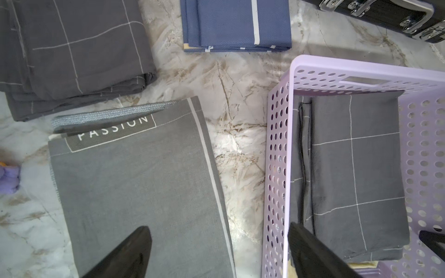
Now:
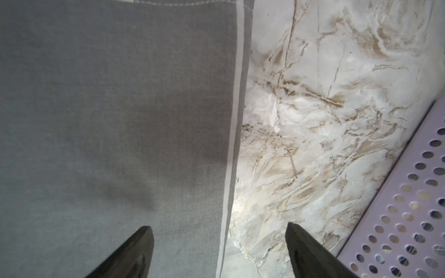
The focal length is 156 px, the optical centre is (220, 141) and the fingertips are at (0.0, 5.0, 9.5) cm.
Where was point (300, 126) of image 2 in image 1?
[254, 144]
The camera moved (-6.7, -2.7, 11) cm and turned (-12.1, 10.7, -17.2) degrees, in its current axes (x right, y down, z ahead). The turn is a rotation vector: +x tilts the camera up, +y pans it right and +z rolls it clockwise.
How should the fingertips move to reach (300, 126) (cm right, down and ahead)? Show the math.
In image 1: (254, 144)
Lens distortion: small
With the camera's turn undone = (254, 144) rotated by (12.1, -10.7, 17.2) degrees = (227, 117)
Disparity in x = 227 − 300 = -73 px
Pixels from centre = 227 − 220 = 7 px
Depth = (focal length × move right − pixels from centre × move ahead) / disparity = (156 × (-6.7) − 7 × 11) / (-73) = (-1045.2 − 77) / (-73) = -1122.2 / (-73) = 15.4 cm
Right of the camera = (x − centre x) × depth / focal length = (300 − 220) × 15.4 / 156 = 7.9 cm
Down from the camera = (y − centre y) × depth / focal length = (126 − 141) × 15.4 / 156 = -1.5 cm
From the fingertips = (right, down, depth) − fingertips = (7.9, -1.5, 15.4) − (0.0, 5.0, 9.5) = (7.9, -6.5, 5.9) cm
Between the fingers? no
